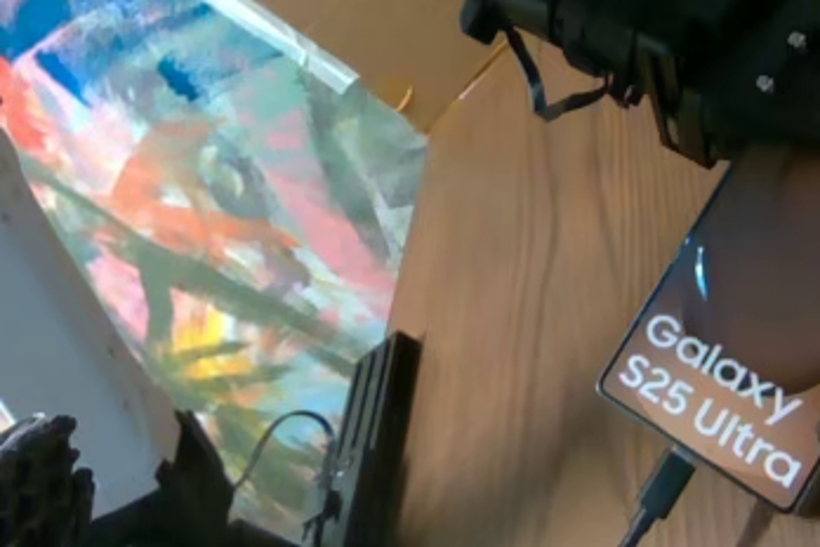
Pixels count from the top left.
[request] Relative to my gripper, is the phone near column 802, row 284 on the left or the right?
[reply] Going by the photo, right.
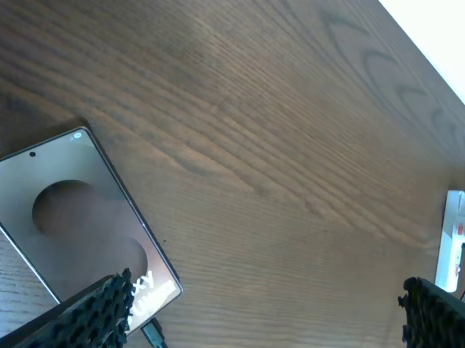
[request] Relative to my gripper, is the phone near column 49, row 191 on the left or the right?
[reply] Going by the photo, left.
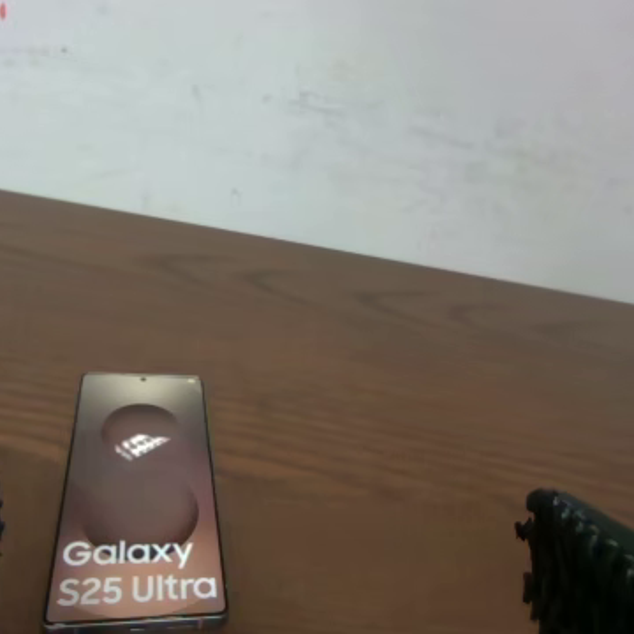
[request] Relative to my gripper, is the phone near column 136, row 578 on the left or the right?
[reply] Going by the photo, left.
